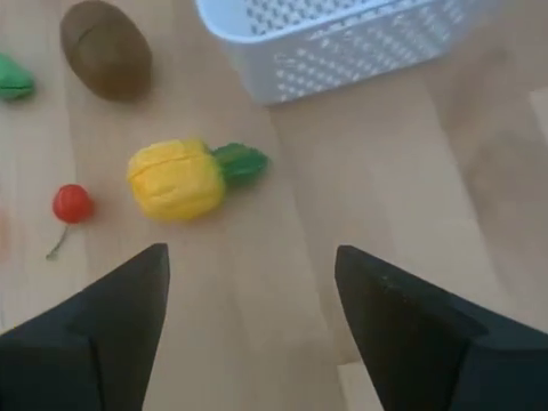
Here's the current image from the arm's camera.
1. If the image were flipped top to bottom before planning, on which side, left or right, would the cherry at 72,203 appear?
left
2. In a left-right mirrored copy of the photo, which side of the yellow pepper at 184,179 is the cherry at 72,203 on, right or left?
right
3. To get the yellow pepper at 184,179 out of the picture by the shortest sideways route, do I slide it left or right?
left
